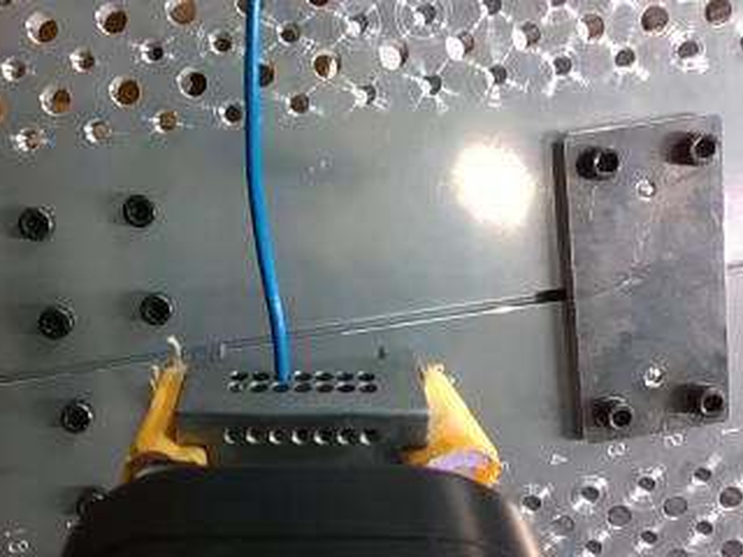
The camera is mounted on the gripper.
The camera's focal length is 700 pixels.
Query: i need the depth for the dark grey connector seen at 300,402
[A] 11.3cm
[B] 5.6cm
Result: A
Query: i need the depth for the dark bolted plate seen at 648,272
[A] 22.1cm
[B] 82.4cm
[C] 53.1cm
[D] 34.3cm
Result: A
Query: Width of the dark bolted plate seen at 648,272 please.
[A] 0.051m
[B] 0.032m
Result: A
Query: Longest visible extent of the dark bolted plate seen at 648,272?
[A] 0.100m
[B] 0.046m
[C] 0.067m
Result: A
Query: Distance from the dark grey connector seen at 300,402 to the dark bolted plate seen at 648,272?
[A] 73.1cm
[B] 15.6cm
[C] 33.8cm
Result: B
